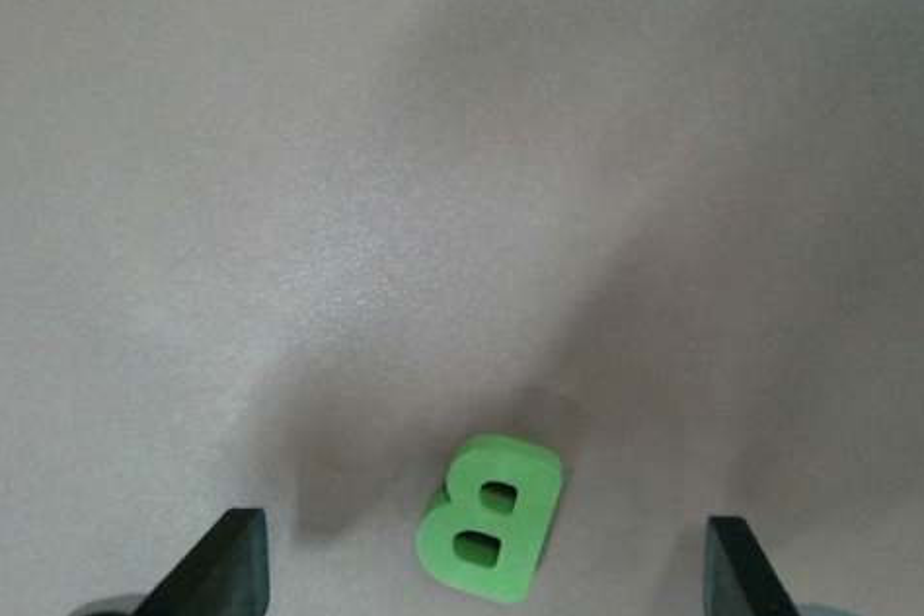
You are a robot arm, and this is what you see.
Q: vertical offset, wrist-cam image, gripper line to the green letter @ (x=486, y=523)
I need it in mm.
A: up 13 millimeters
